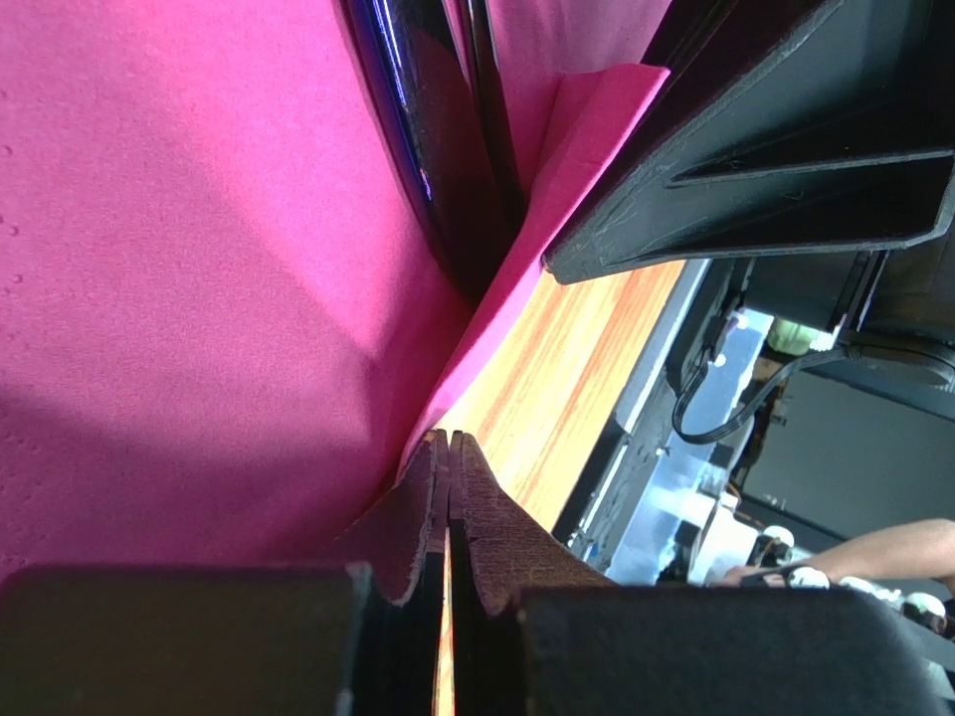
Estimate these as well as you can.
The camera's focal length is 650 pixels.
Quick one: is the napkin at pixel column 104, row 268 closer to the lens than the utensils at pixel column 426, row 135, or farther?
closer
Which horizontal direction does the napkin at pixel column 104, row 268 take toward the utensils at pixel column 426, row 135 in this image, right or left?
right
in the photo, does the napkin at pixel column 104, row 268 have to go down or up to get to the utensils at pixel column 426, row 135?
up
